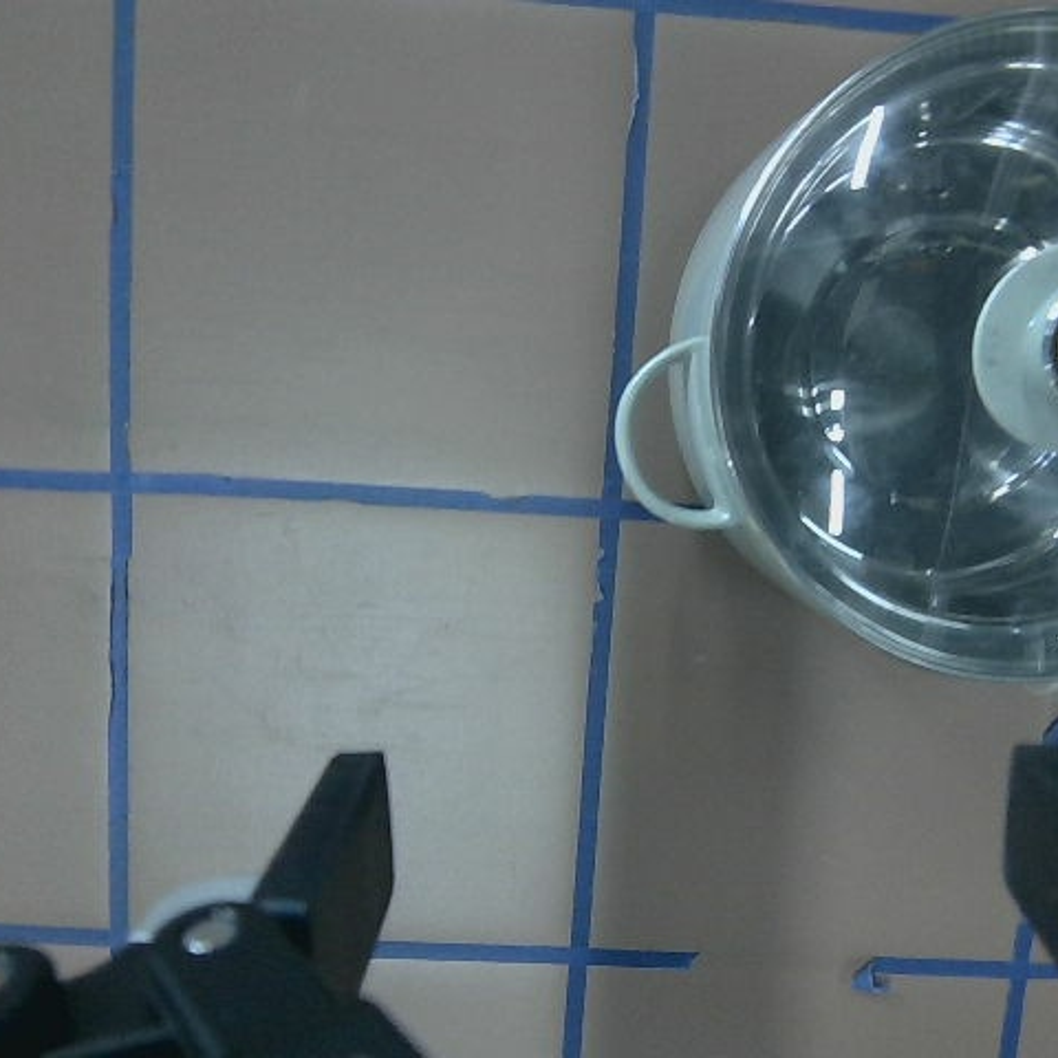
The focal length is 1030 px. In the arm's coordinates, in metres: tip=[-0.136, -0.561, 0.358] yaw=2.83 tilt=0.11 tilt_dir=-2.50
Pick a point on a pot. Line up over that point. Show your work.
Pot: pixel (984, 364)
Going straight down, the gripper lands at: (615, 520)
Gap right in the picture ≈ 0.119 m
Gap up in the picture ≈ 0.069 m
Picture right, in the arm's axes = (cos(yaw), sin(yaw)) = (cos(2.83), sin(2.83)) = (-0.952, 0.307)
Picture up, in the arm's axes = (-sin(yaw), cos(yaw)) = (-0.307, -0.952)
Move = gap right · picture right + gap up · picture up = 0.119 · (-0.952, 0.307) + 0.069 · (-0.307, -0.952) = (-0.134, -0.029) m
New position = tip + move = (-0.136, -0.561) + (-0.134, -0.029) = (-0.270, -0.590) m
Length of the move = √((-0.134)² + (-0.029)²) = 0.137 m
Lined up before moving (within 0.02 m)? 0.137 ≥ 0.02, so no
